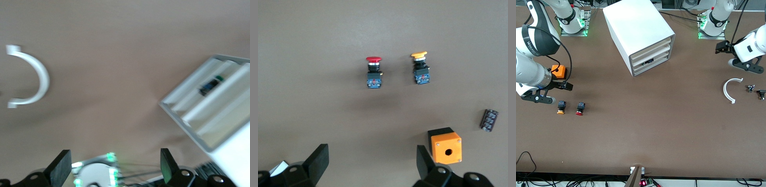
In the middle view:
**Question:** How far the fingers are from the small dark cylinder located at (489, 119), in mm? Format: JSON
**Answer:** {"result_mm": 420}

